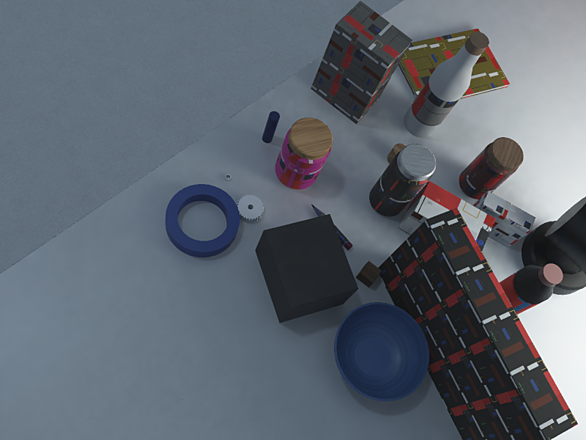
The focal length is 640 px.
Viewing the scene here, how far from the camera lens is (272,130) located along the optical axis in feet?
3.364

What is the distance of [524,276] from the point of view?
93.2 centimetres

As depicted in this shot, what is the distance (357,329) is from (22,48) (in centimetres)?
159.0

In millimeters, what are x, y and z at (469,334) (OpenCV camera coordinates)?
(227, 146, 821)

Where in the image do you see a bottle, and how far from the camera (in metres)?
[531, 286], 0.921 metres

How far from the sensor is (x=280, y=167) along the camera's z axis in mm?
1007

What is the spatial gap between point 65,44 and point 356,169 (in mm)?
1377

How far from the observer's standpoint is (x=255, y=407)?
2.923 ft

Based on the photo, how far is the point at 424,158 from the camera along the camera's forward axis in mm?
936

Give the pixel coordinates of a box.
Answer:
(359, 61)

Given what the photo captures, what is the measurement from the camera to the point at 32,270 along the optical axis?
0.902m

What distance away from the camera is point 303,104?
1105mm

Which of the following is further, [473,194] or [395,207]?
[473,194]

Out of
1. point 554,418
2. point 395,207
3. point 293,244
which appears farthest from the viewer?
point 395,207

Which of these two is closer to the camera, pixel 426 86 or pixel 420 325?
pixel 420 325

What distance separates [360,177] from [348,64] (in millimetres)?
186

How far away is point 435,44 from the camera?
47.50 inches

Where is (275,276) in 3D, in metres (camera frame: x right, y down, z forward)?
(-0.024, 0.080, 0.903)

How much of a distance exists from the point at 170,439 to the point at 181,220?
31.7 centimetres
